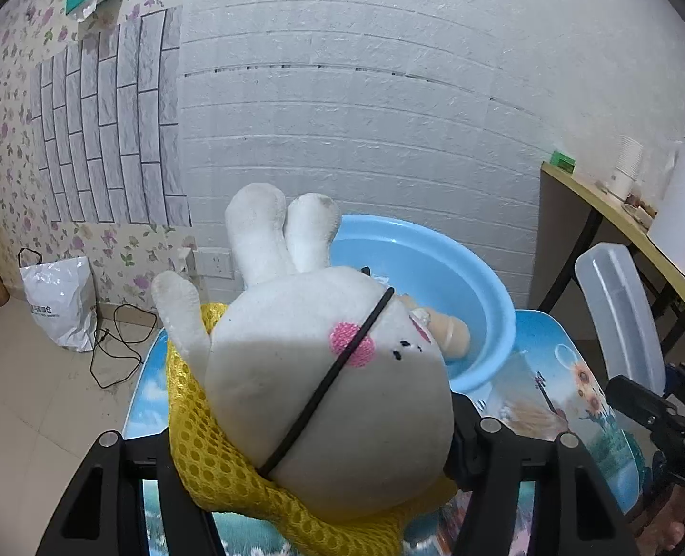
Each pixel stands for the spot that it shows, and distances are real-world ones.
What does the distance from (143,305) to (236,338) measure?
106.3cm

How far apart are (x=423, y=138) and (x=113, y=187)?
816 millimetres

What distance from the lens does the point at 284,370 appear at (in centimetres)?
6.6

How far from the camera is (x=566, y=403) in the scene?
0.26 m

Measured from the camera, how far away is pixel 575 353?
0.32m

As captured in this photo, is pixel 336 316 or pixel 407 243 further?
pixel 407 243

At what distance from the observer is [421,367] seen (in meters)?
0.07

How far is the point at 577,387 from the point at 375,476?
383 mm

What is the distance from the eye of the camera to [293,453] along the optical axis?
0.06 meters

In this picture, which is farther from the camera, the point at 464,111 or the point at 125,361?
the point at 125,361

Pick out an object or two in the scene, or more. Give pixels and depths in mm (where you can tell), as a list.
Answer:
- white plastic bag [64, 301]
- yellow mesh bag [222, 453]
- white plush rabbit [317, 367]: 66 mm
- blue basin [431, 268]: 344 mm
- black cable [117, 344]

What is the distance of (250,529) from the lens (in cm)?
14.8

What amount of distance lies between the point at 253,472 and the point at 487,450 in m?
0.06

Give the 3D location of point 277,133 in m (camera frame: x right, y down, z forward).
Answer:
(-0.137, -0.310, 0.560)

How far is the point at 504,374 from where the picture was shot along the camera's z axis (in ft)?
0.96

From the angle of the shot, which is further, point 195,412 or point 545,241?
point 545,241

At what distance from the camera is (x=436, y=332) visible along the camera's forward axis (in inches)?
10.24

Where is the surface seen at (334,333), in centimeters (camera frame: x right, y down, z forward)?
(-0.2, 1.4, 7.1)
